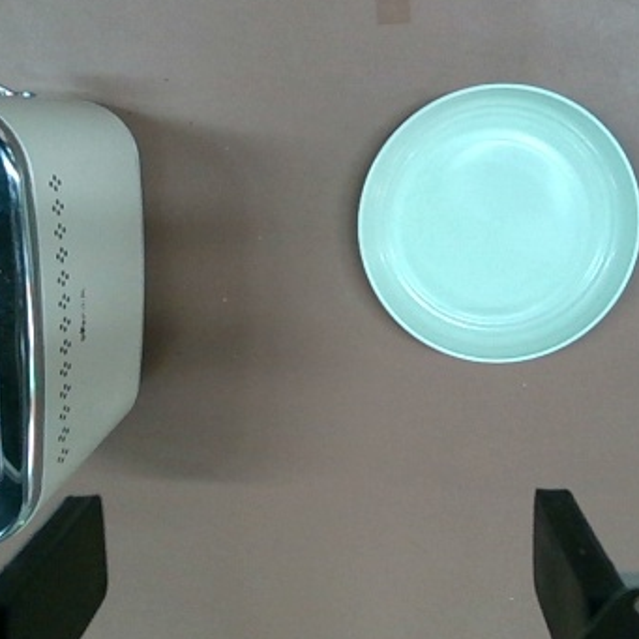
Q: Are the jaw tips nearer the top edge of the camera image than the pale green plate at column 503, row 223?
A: no
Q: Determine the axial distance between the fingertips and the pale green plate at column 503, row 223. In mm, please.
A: 368
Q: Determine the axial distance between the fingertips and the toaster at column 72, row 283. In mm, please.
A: 248
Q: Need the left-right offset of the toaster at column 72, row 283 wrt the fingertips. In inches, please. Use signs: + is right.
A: -6.3
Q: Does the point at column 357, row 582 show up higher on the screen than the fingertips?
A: no
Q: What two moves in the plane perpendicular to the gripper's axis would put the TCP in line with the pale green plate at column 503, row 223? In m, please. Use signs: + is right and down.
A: (+0.106, -0.038)
